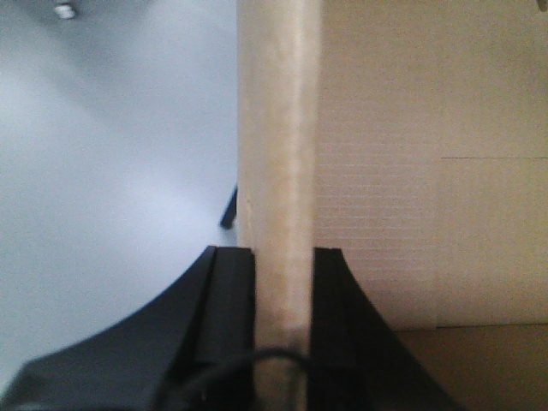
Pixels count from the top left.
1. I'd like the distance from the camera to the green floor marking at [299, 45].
not in this picture
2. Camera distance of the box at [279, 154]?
81 millimeters
